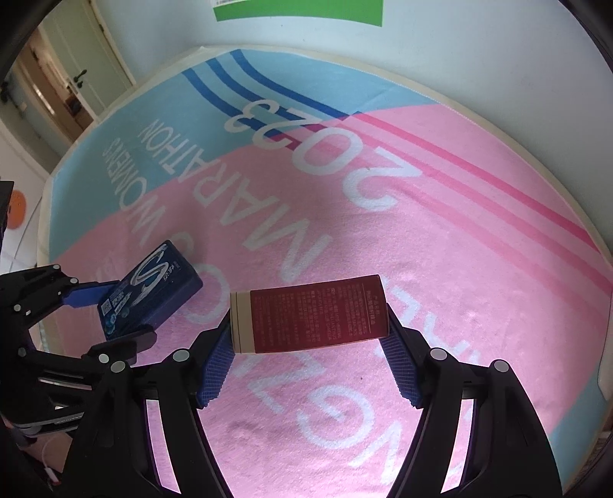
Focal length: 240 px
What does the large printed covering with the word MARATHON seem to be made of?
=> It looks like fabric.
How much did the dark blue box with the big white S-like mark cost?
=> Can't tell from the photo.
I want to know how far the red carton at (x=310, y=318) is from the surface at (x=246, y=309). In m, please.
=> Just about 0.028 metres.
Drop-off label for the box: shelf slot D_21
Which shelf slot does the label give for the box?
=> Slot D_21.
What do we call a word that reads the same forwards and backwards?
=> It is called a palindrome.
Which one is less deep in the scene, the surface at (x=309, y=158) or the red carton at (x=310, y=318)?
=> The red carton at (x=310, y=318) sits closer.
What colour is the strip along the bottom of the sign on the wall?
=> The strip is green.
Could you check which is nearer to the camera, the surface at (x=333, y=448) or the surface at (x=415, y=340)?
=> The surface at (x=415, y=340) is nearer the lens.
